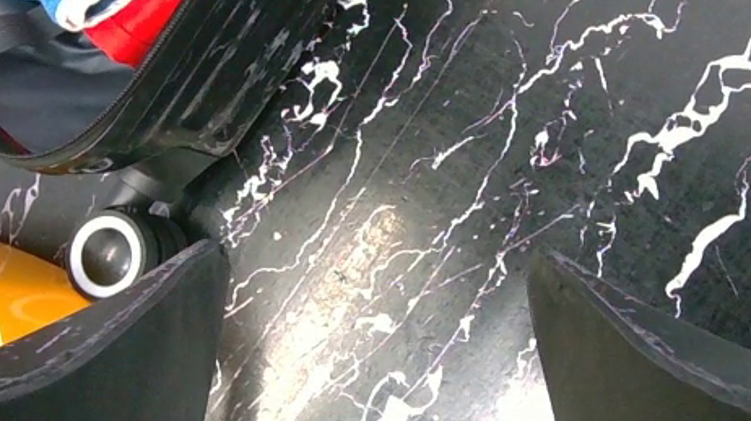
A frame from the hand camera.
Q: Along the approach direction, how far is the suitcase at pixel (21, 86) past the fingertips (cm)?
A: I'd say 20.1 centimeters.
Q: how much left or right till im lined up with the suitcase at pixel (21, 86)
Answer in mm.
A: Roughly 207 millimeters to the left.
